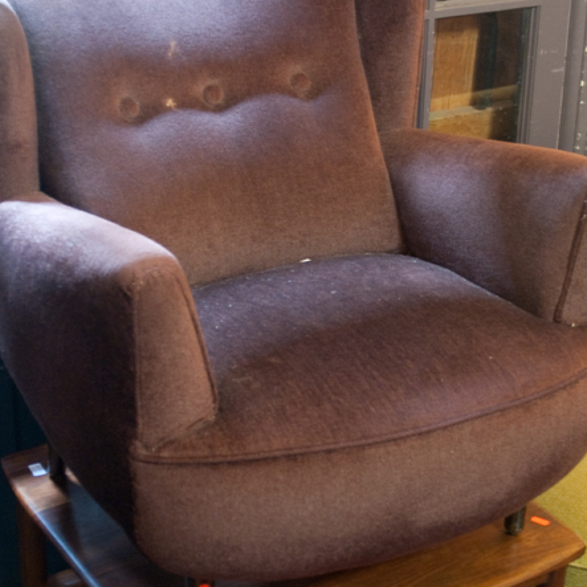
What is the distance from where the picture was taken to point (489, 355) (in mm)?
1045

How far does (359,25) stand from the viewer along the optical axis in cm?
144

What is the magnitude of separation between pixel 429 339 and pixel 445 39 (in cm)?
96

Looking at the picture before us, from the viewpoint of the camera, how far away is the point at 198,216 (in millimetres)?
1243

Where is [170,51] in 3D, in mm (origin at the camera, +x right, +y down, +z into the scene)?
(-161, -317, 1267)

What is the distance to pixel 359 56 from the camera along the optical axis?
1422mm

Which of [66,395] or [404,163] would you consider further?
[404,163]

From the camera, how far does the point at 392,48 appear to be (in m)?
1.42

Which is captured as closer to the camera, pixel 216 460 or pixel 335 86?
pixel 216 460

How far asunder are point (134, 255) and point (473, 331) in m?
0.42

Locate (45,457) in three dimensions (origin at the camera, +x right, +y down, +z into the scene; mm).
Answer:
(-344, 228, 1349)

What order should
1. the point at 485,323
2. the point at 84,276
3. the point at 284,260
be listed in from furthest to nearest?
the point at 284,260 → the point at 485,323 → the point at 84,276

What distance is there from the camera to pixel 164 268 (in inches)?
33.6

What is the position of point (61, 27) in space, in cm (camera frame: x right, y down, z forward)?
(-28, -33, 119)

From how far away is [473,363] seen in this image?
3.37ft

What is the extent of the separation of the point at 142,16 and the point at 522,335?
2.06 feet

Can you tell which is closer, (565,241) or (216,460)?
(216,460)

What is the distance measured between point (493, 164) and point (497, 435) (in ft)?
1.30

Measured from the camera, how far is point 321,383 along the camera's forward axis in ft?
3.20

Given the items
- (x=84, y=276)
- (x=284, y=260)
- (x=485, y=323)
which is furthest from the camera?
(x=284, y=260)

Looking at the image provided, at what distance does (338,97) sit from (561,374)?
1.77 ft

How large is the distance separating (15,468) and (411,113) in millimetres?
771

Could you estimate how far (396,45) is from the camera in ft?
4.67
